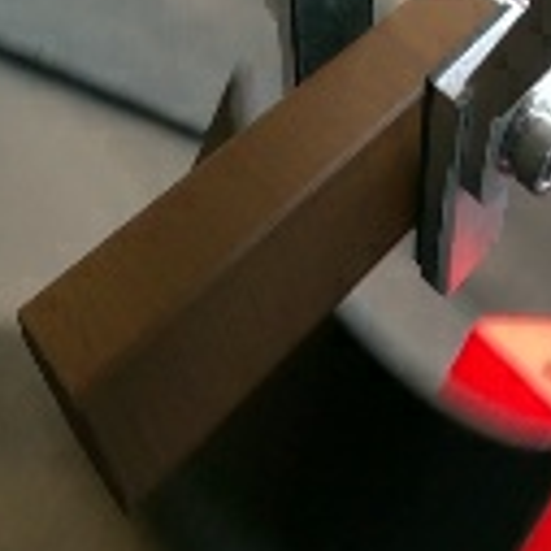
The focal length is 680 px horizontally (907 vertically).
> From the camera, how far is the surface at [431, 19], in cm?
approximately 13.2cm
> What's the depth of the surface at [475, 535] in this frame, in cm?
approximately 14.4cm
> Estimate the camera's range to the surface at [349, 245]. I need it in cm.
approximately 12.4cm
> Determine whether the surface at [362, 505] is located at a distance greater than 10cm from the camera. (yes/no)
yes
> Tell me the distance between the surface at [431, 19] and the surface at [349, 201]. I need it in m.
approximately 0.035m
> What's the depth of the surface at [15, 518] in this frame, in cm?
approximately 13.7cm
